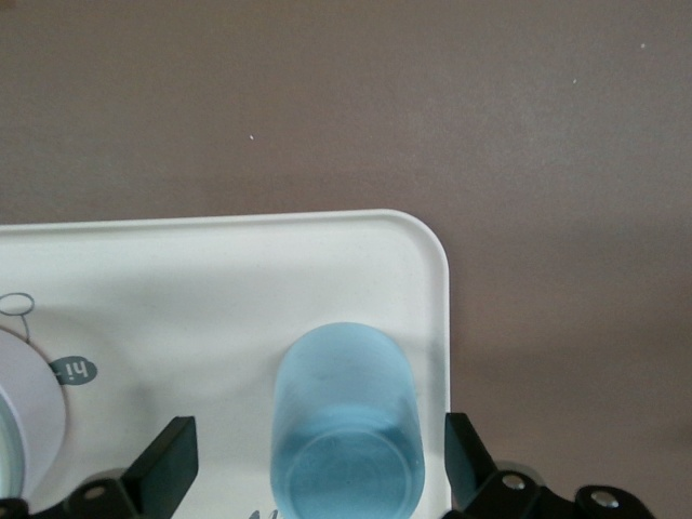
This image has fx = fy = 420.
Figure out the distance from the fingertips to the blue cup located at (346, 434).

My estimate: 3 centimetres.

